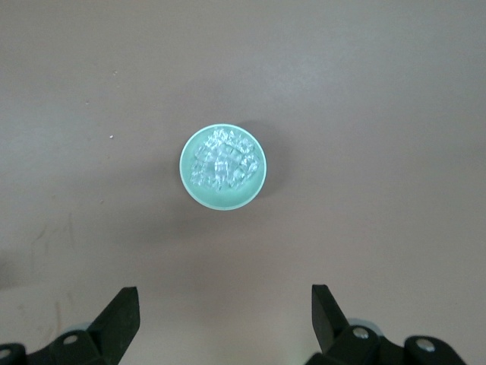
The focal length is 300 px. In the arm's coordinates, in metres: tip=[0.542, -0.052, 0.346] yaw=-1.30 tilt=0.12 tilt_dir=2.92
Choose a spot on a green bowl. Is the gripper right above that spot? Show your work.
Green bowl: pixel (228, 199)
Where the gripper would land: (247, 176)
Error right in the image: about -0.030 m
Error up in the image: about -0.036 m
Image right, in the arm's axes = (cos(yaw), sin(yaw)) = (cos(-1.30), sin(-1.30)) = (0.267, -0.964)
Image up, in the arm's axes = (-sin(yaw), cos(yaw)) = (0.964, 0.267)
Move = error right * image right + error up * image up = -0.030 * (0.267, -0.964) + (-0.036) * (0.964, 0.267) = (-0.043, 0.019) m
Goal = tip + move = (0.542, -0.052) + (-0.043, 0.019) = (0.499, -0.033) m
Distance to move = sqrt((-0.043)^2 + 0.019^2) = 0.047 m
Lined up (within 0.02 m)? 0.047 >= 0.02, so no
